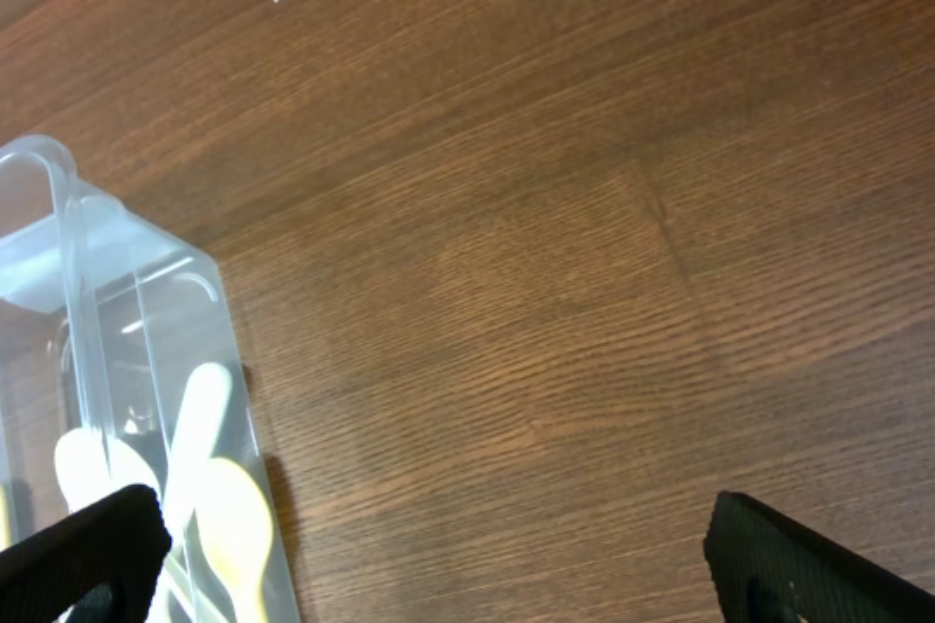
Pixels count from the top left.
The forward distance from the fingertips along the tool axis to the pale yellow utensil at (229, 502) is 10.9 cm.
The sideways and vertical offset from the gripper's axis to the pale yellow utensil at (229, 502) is 8.7 cm to the left and 10.1 cm down.
